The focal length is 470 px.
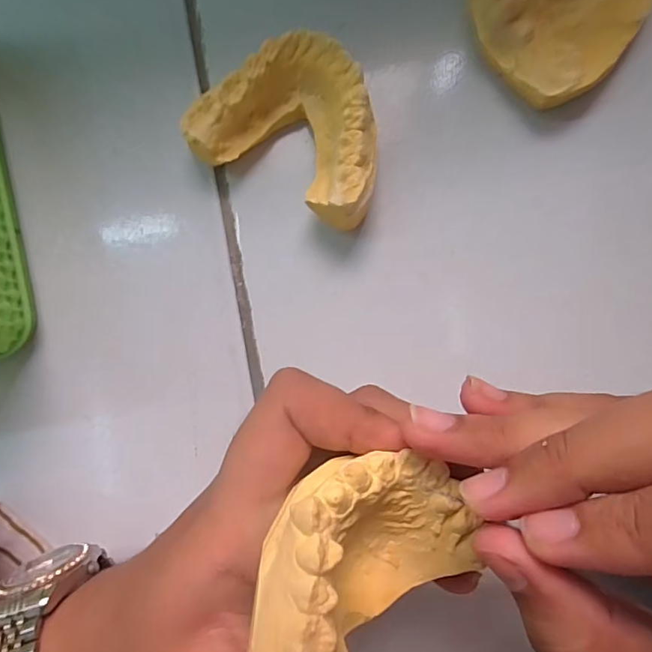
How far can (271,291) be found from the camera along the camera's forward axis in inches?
7.60

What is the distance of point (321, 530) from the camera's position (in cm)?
9.8

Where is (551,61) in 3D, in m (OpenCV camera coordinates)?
(0.080, -0.093, 0.176)

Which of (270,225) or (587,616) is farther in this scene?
(270,225)

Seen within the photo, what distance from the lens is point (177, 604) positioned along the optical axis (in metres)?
0.110

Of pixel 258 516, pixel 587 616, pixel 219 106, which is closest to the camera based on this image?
pixel 587 616

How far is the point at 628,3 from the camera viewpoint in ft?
0.590

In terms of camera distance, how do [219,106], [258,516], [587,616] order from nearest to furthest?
[587,616]
[258,516]
[219,106]

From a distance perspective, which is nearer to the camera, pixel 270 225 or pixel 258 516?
pixel 258 516

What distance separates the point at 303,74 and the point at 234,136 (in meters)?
0.033

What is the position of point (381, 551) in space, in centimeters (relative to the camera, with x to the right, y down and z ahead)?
(1.5, 6.1, 12.1)

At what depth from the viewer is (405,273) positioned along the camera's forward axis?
19.4 cm

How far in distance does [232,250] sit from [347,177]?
55 millimetres

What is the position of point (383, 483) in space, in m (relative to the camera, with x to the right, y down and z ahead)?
(0.014, 0.037, 0.108)

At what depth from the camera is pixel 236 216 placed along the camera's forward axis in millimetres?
193

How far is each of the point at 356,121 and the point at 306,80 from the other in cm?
2.8

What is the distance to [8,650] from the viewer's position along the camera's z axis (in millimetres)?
131

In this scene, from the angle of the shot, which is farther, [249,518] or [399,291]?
[399,291]

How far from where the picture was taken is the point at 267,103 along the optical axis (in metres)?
0.184

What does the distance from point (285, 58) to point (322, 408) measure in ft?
0.422

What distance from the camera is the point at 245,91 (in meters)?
0.176

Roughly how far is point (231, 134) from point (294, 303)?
2.58 inches
